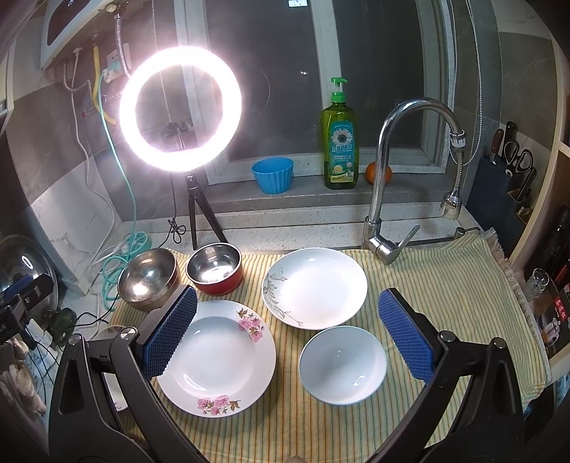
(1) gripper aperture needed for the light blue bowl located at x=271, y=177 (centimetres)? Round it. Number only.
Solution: 10
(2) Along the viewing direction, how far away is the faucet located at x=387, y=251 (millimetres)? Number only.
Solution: 385
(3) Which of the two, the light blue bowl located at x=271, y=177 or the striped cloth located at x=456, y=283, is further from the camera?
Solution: light blue bowl
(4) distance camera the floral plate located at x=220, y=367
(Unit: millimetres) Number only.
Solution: 274
